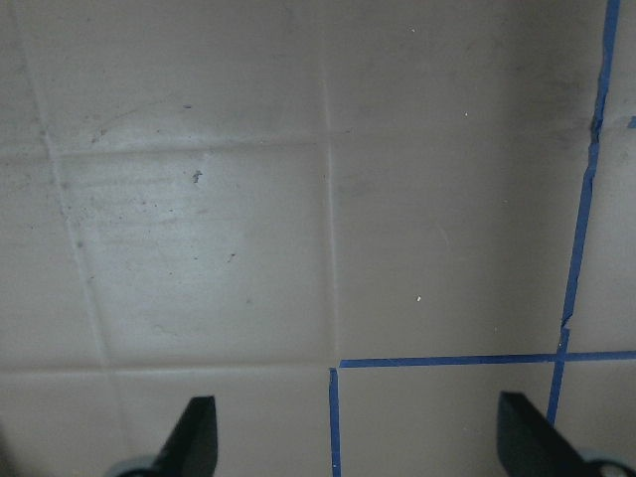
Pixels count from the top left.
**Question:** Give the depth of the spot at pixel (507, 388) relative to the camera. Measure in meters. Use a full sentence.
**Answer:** The spot at pixel (507, 388) is at a depth of 0.496 meters.

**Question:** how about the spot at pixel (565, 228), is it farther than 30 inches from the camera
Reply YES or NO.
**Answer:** NO

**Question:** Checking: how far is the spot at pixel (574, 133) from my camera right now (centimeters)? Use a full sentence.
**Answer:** In camera coordinates, the spot at pixel (574, 133) has a depth of 40.3 centimeters.

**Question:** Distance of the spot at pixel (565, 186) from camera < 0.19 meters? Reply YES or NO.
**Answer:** NO

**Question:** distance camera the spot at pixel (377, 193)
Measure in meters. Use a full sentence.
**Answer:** Relative to the camera, the spot at pixel (377, 193) sits at a depth of 0.425 meters.

